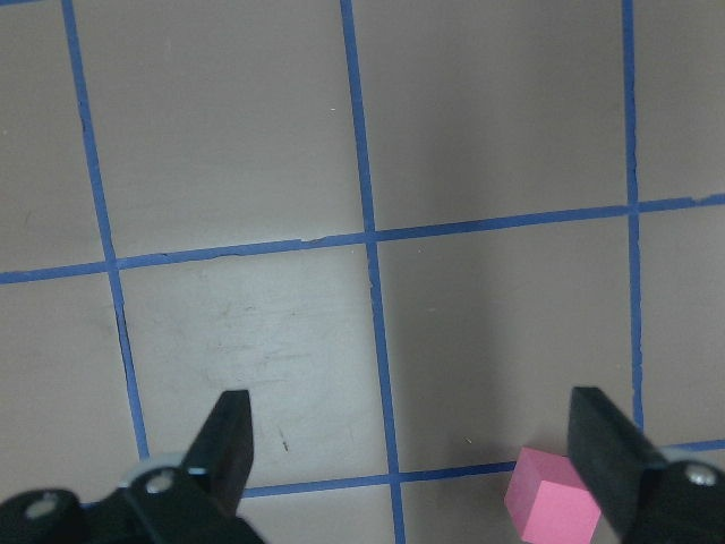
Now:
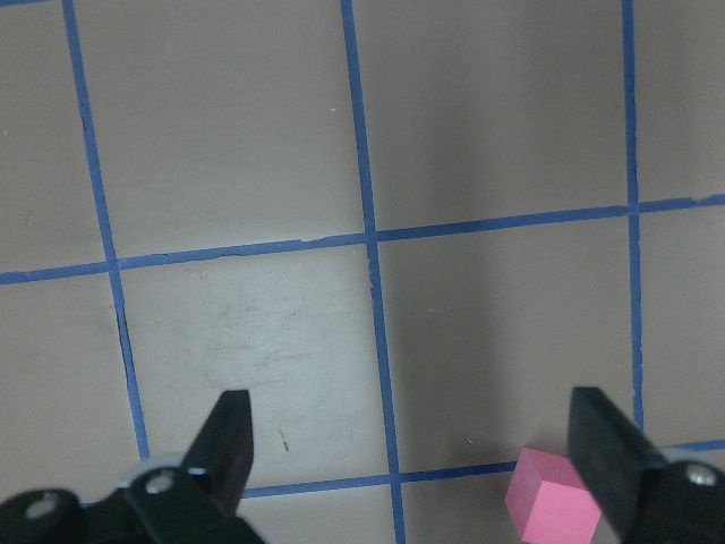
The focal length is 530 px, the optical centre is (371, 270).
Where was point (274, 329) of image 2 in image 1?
[274, 329]
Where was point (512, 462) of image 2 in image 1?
[512, 462]
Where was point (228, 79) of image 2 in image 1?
[227, 79]
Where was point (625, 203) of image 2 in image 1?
[625, 203]
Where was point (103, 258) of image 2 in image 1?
[102, 258]
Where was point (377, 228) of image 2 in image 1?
[377, 228]
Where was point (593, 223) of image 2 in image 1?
[592, 223]
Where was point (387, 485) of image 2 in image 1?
[387, 485]
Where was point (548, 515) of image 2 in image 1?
[548, 515]
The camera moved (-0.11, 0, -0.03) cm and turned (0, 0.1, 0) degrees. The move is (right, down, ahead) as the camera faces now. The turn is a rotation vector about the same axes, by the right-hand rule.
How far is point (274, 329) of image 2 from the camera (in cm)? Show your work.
In image 1: (274, 329)
Lens distortion: small
With the camera's turn undone = (274, 329) rotated by (0, -0.1, 0) degrees = (273, 329)
Parallax in x = 273 − 274 = -1 px, too small to triangulate
Estimated depth ≈ 49.6 cm
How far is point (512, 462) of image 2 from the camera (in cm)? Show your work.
In image 1: (512, 462)
Lens distortion: small
With the camera's turn undone = (512, 462) rotated by (0, -0.1, 0) degrees = (511, 462)
Parallax in x = 511 − 512 = -1 px, too small to triangulate
Estimated depth ≈ 51.8 cm
